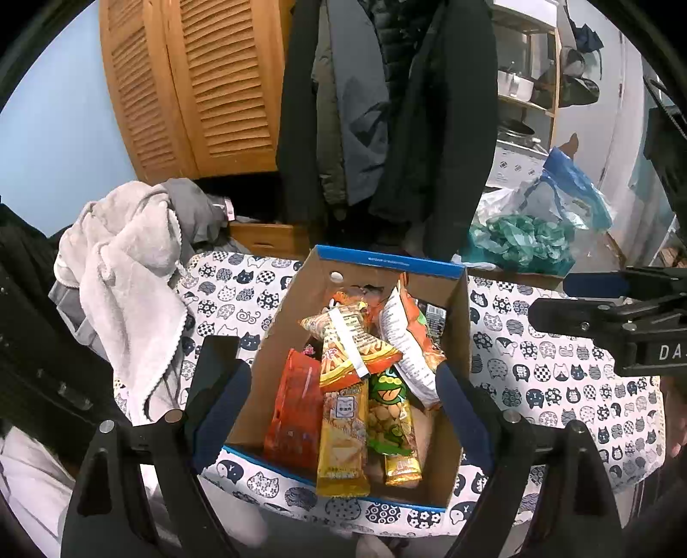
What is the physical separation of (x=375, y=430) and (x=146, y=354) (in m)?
0.38

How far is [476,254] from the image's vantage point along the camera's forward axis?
0.54 m

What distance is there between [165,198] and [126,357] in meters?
0.45

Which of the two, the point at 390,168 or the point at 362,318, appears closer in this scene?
the point at 362,318

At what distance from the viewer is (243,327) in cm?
43.7

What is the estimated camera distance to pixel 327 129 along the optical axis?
51.2 cm

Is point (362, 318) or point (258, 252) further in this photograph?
point (258, 252)

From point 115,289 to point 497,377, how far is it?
0.63 metres

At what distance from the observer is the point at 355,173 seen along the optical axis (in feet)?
1.95

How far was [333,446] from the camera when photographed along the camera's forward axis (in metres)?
0.20

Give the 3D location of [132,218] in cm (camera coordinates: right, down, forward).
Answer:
(-50.1, -16.9, 46.7)

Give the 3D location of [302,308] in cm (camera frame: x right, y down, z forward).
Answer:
(-5.7, 2.7, 37.3)

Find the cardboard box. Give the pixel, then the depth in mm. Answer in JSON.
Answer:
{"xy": [386, 259], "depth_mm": 368}

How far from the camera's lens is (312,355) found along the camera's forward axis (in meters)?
0.33

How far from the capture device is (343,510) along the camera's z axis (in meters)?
0.23

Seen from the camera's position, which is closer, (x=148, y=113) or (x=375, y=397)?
(x=375, y=397)

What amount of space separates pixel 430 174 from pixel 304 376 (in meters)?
0.57

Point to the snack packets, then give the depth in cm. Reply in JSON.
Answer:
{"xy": [365, 386], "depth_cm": 24.1}

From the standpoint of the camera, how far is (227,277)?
1.678ft
